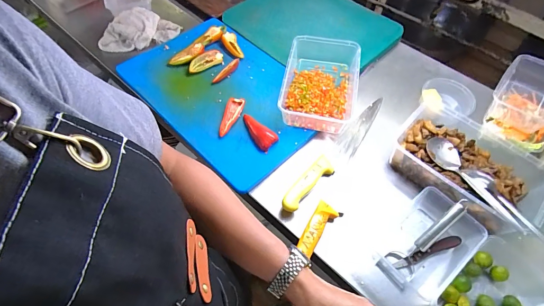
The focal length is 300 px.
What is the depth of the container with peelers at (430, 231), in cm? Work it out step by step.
Edges: (466, 200), (396, 288)
Real span ≈ 18.9 cm
Span in pixels = √((466 - 396)² + (288 - 200)²) = 112 px
Depth = focal length · real span / span in pixels = 300 · 18.9 / 112 = 50.6 cm
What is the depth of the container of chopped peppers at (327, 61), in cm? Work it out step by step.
Edges: (328, 38), (310, 129)
Real span ≈ 20.3 cm
Span in pixels = √((328 - 310)² + (129 - 38)²) = 93 px
Depth = focal length · real span / span in pixels = 300 · 20.3 / 93 = 65.5 cm
